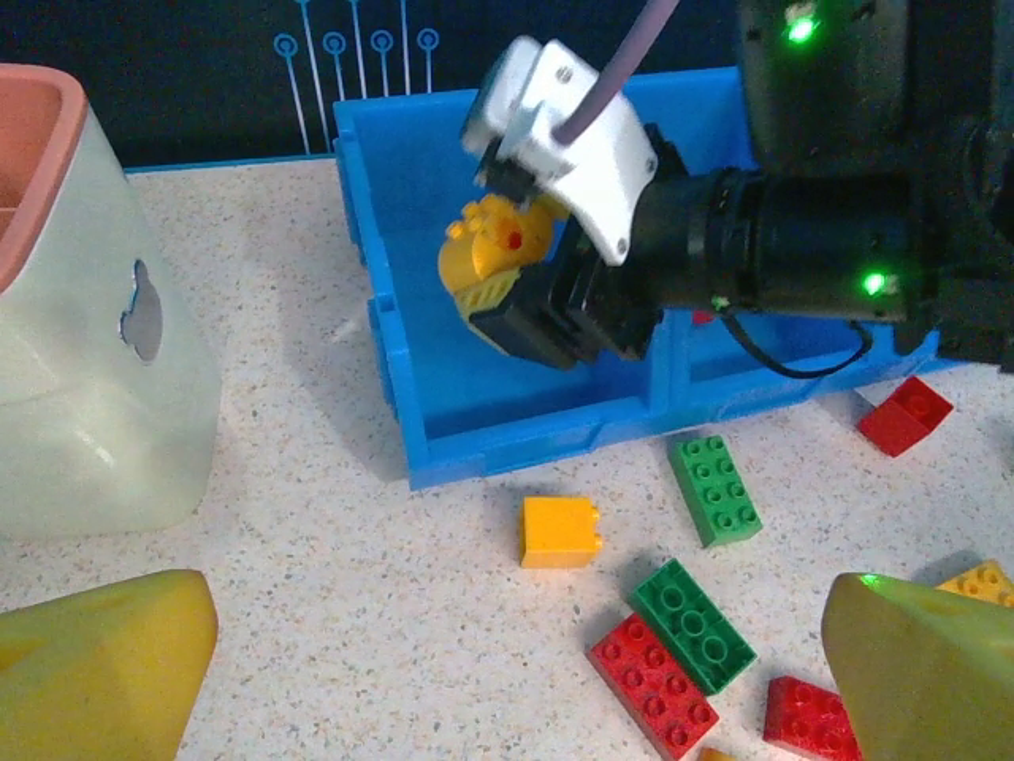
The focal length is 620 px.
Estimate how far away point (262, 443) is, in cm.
38.5
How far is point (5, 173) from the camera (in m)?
0.267
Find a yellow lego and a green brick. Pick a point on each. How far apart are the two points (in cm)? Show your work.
Yellow lego: at (558, 523), depth ≈ 34.2 cm
Green brick: at (702, 641), depth ≈ 32.5 cm
Offset across the image ≈ 9.5 cm
Depth offset = 34.2 - 32.5 = 1.7 cm
Straight-line distance = √(offset across the image² + depth offset²) = √(9.5² + 1.7²) = 9.7 cm
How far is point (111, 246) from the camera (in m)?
0.258
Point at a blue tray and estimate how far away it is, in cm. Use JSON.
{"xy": [480, 413], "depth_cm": 40.8}
